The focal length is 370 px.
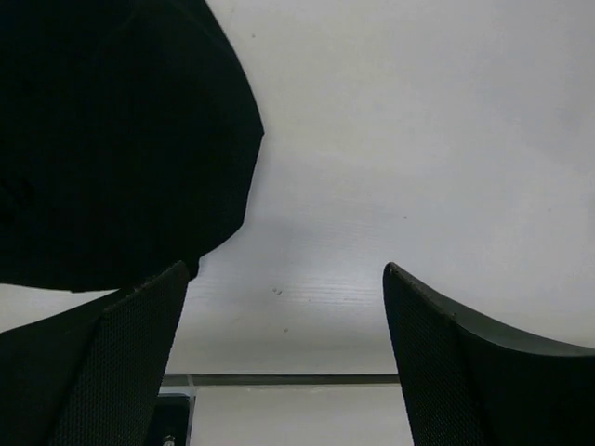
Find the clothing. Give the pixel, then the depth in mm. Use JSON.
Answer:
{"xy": [120, 139], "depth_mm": 270}

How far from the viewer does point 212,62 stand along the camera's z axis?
27.5 centimetres

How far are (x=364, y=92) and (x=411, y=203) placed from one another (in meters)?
0.111

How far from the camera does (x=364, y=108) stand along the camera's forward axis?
0.315 meters

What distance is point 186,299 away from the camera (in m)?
0.311

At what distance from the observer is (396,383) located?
0.379 meters

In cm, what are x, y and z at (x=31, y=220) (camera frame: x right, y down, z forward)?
(-19.6, -0.4, 26.5)

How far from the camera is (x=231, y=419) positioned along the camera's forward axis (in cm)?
33.8

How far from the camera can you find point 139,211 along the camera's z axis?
28.3 centimetres

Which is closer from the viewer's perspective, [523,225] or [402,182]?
[402,182]

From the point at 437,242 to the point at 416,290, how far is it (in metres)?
0.270

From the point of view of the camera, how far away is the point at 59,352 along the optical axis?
0.236 feet

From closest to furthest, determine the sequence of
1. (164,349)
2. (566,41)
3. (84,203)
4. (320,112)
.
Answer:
(164,349), (84,203), (320,112), (566,41)

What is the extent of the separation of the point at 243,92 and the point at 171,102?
5.5 cm

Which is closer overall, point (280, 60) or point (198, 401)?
point (280, 60)

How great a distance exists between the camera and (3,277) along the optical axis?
269 millimetres

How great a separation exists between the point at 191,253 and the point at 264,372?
13.5 centimetres

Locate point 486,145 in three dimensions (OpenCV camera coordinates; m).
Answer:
(0.185, -0.079, 0.354)
